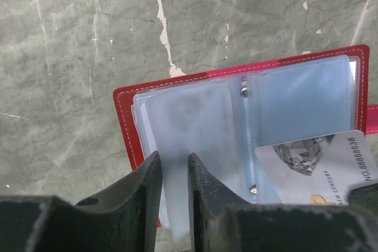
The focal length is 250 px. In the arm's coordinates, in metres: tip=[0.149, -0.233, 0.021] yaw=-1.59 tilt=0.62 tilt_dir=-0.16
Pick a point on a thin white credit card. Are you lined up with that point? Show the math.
Thin white credit card: at (315, 167)
Going straight down, the gripper lands at: (174, 154)
Error right in the picture ≈ 0.071 m
Error up in the picture ≈ 0.004 m
Picture right, in the arm's axes = (cos(yaw), sin(yaw)) = (cos(-1.59), sin(-1.59)) = (-0.019, -1.000)
Picture up, in the arm's axes = (-sin(yaw), cos(yaw)) = (1.000, -0.019)
Move = error right × picture right + error up × picture up = 0.071 × (-0.019, -1.000) + 0.004 × (1.000, -0.019) = (0.003, -0.071) m
Goal = tip + move = (0.149, -0.233) + (0.003, -0.071) = (0.152, -0.304) m
Length of the move = √(0.003² + (-0.071)²) = 0.071 m
Lined up (within 0.02 m)? 0.071 ≥ 0.02, so no
